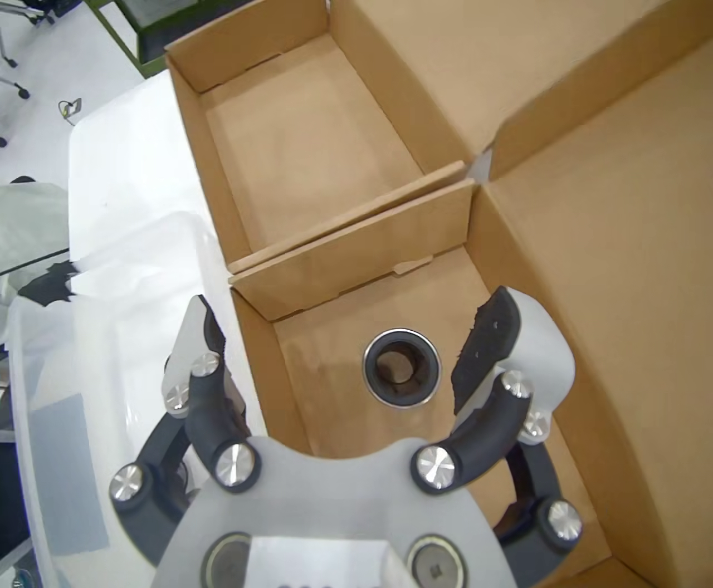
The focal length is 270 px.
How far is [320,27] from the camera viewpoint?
0.330 meters

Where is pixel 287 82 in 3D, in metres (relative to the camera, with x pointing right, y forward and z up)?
(-0.083, 0.330, 0.255)

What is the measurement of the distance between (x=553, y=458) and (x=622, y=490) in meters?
0.051

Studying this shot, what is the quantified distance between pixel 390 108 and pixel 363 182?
85 millimetres

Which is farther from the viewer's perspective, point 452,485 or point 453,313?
point 453,313

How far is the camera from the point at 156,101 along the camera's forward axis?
1.202 feet

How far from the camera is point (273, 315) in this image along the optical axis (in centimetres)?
24.4

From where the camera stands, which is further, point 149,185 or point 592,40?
point 149,185

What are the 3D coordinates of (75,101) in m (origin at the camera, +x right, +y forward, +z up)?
(-1.429, 1.226, 0.930)

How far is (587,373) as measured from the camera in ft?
0.502

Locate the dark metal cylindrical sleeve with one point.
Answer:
(400, 368)

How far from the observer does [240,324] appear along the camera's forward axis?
0.196 metres

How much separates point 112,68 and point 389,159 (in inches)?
74.76

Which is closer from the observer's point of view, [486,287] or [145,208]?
[486,287]

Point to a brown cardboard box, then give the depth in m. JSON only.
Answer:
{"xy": [357, 250], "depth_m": 0.213}

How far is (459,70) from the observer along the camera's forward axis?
209 mm

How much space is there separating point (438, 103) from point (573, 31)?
11.0 centimetres

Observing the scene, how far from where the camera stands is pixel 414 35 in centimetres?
22.8

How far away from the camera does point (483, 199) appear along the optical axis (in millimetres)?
192
